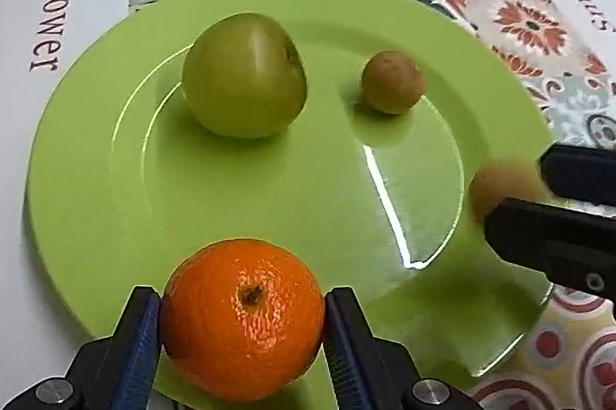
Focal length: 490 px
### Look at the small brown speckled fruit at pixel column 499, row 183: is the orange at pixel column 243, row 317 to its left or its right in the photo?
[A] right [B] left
B

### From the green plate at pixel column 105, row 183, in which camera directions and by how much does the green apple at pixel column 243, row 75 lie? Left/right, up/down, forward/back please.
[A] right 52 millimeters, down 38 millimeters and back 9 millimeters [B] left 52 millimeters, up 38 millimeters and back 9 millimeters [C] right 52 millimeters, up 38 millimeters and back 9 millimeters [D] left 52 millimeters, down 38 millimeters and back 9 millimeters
C

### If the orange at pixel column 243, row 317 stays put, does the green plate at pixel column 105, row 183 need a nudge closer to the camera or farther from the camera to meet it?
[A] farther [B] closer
B

